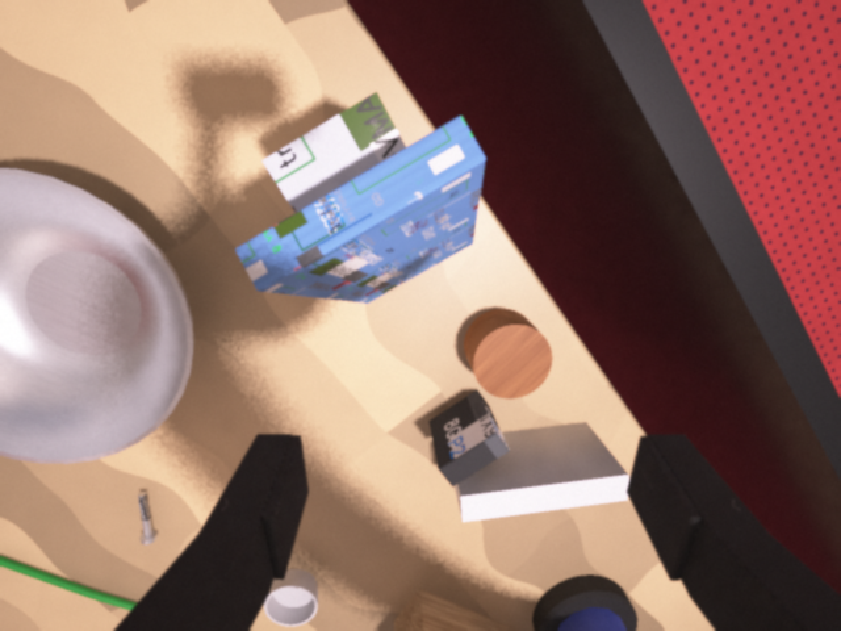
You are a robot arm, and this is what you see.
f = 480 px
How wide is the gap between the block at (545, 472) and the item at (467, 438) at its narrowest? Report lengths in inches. 0.2
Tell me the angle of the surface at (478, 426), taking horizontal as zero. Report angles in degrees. 90
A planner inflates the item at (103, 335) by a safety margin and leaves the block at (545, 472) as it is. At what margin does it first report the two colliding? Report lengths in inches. 7.1
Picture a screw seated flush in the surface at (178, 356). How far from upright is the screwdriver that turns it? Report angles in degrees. 56
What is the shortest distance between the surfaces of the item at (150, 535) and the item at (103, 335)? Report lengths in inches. 2.9
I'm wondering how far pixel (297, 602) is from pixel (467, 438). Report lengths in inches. 8.9
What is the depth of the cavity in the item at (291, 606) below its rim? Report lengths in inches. 0.6
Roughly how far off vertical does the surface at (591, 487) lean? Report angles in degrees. 89
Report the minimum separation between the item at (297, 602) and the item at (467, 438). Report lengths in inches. 6.4
